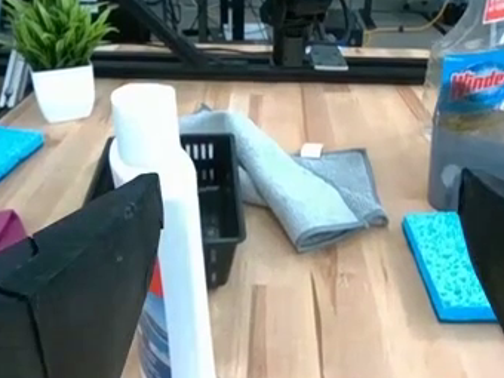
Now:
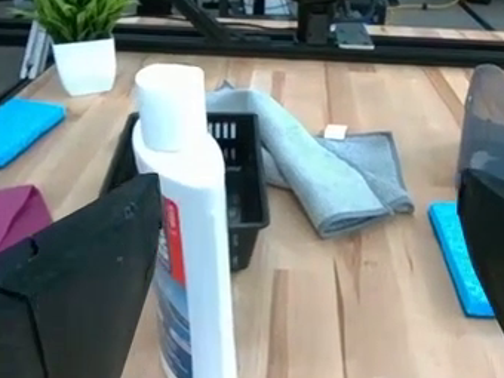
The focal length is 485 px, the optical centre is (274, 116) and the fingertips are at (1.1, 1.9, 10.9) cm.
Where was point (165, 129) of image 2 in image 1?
[139, 144]
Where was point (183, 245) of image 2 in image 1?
[160, 261]
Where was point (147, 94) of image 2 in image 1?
[121, 111]
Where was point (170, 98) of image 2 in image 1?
[143, 115]
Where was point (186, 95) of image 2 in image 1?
[158, 112]
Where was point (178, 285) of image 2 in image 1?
[157, 298]
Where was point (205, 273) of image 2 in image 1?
[182, 285]
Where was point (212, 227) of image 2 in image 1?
[188, 240]
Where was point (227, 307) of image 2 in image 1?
[205, 319]
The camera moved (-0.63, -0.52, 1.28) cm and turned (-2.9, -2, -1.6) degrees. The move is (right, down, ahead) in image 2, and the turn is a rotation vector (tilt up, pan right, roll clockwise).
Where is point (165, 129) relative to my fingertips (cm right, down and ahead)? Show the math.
Match in image 1: (139, 144)
Lens distortion: small
Corrected for the turn = (139, 144) rotated by (2.9, 2, 1.6) degrees = (157, 116)
Disparity in y = 116 - 129 = -13 px
Pixels from centre = 116 - 116 = 0 px
Depth = (focal length × move down - pixels from centre × move ahead) / disparity = (485 × (-0.52) - 0 × 1.28) / (-13) = (-252.2 - 0) / (-13) = -252.2 / (-13) = 19.4 cm
Right of the camera = (x - centre x) × depth / focal length = (165 - 274) × 19.4 / 485 = -4.4 cm
Down from the camera = (y - centre y) × depth / focal length = (129 - 116) × 19.4 / 485 = 0.5 cm
Offset = (right, down, depth) - fingertips = (-4.4, 0.5, 19.4) - (1.1, 1.9, 10.9) = (-5.5, -1.4, 8.5) cm
Between the fingers? no
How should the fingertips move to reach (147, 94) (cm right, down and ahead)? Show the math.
Match in image 1: (121, 111)
Lens distortion: small
Corrected for the turn = (121, 111) rotated by (2.9, 2, 1.6) degrees = (140, 83)
Disparity in y = 83 - 94 = -11 px
Pixels from centre = 83 - 116 = -33 px
Depth = (focal length × move down - pixels from centre × move ahead) / disparity = (485 × (-0.52) - (-33) × 1.28) / (-11) = (-252.2 - (-42.24)) / (-11) = -209.96 / (-11) = 19.1 cm
Right of the camera = (x - centre x) × depth / focal length = (147 - 274) × 19.1 / 485 = -5.0 cm
Down from the camera = (y - centre y) × depth / focal length = (94 - 116) × 19.1 / 485 = -0.9 cm
Offset = (right, down, depth) - fingertips = (-5.0, -0.9, 19.1) - (1.1, 1.9, 10.9) = (-6.1, -2.8, 8.2) cm
Between the fingers? no
